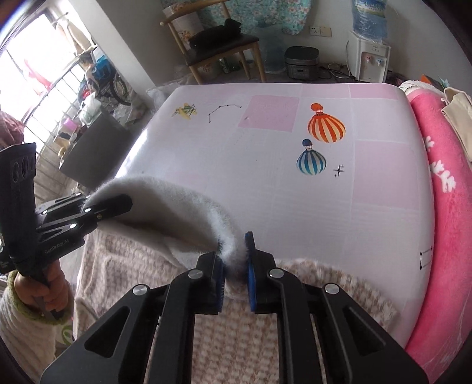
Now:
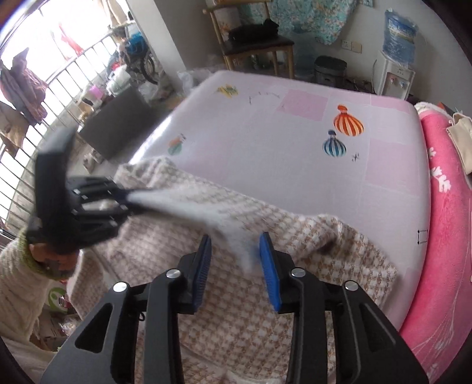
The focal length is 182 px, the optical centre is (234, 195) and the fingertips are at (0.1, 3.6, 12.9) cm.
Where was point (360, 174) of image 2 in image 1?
[346, 192]
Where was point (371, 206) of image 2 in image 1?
[362, 233]
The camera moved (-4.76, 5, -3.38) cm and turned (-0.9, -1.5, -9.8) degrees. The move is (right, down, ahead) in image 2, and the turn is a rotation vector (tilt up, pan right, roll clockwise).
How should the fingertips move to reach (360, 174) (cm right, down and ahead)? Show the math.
Match in image 1: (346, 192)
Lens distortion: too large to triangulate
Depth by eye: about 22.8 cm
Right of the camera: about 19.4 cm
Down from the camera: about -3.2 cm
Offset = (right, down, depth) - fingertips = (19.4, -3.2, 22.8) - (0.1, 3.6, 12.9) = (19.3, -6.8, 9.9) cm
Between the fingers? no
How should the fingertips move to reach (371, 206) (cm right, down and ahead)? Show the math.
Match in image 1: (362, 233)
Lens distortion: too large to triangulate
Depth by eye: about 19.8 cm
Right of the camera: about 18.9 cm
Down from the camera: about 1.6 cm
Offset = (right, down, depth) - fingertips = (18.9, 1.6, 19.8) - (0.1, 3.6, 12.9) = (18.8, -2.0, 6.9) cm
Between the fingers? no
